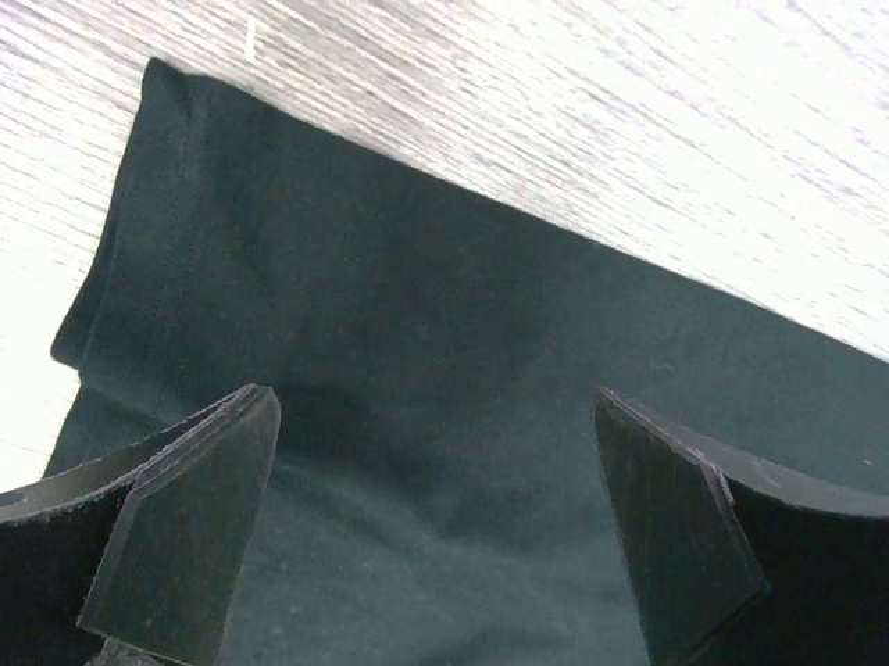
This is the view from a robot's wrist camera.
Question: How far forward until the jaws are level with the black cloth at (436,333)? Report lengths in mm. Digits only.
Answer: 27

